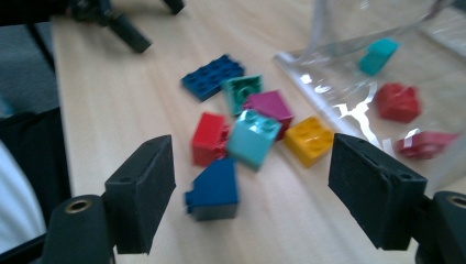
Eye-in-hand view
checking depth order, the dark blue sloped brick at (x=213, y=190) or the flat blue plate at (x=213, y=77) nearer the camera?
Of the dark blue sloped brick at (x=213, y=190) and the flat blue plate at (x=213, y=77), the lower depth value goes to the dark blue sloped brick.
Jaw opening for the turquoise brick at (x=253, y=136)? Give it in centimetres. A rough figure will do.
The turquoise brick at (x=253, y=136) is approximately 3 centimetres in width.
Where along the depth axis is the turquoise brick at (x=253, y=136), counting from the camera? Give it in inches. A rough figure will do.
The camera sees the turquoise brick at (x=253, y=136) at a depth of 7 inches.
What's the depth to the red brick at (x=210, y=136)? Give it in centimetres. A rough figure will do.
The distance between the lens and the red brick at (x=210, y=136) is 17 centimetres.
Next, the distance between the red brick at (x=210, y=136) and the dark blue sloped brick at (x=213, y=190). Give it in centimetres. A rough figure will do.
The direct distance between the red brick at (x=210, y=136) and the dark blue sloped brick at (x=213, y=190) works out to 4 centimetres.
